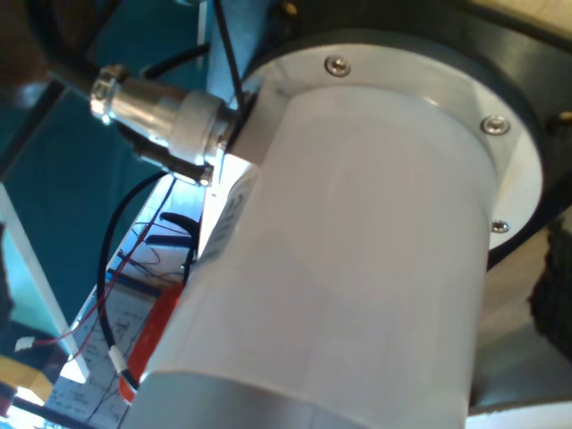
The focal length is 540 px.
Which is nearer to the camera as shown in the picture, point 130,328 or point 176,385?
point 176,385

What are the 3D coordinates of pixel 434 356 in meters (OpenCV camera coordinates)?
(0.037, 0.034, 0.133)

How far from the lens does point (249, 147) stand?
0.565 ft

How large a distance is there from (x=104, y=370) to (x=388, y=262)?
221.3 centimetres

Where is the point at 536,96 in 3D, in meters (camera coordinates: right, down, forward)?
(0.080, -0.039, 0.174)

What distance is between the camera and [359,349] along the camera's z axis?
0.409 feet

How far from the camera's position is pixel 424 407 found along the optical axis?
4.95 inches

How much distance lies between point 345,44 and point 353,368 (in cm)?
9.9

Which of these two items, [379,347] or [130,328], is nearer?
[379,347]

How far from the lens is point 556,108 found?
0.18 m

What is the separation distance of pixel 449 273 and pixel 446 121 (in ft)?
0.17

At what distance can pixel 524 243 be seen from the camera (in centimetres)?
24.1

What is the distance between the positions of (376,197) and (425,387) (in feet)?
0.16

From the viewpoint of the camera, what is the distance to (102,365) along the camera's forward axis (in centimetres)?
215.7

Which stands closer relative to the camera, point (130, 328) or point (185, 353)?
point (185, 353)

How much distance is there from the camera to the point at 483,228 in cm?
16.6

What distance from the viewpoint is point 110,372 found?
214.1 centimetres
